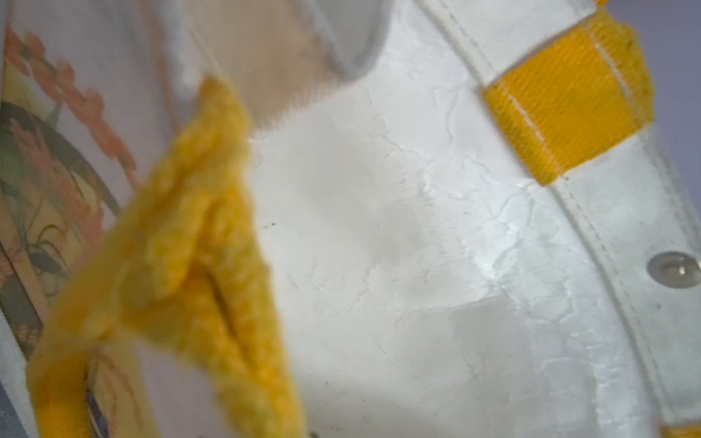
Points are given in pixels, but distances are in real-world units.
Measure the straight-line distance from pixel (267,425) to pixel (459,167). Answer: 106 mm.
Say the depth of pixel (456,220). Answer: 159 mm.
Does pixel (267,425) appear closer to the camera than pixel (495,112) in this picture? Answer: Yes.
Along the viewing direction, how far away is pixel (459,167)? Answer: 148 mm.
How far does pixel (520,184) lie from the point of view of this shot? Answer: 149 mm.
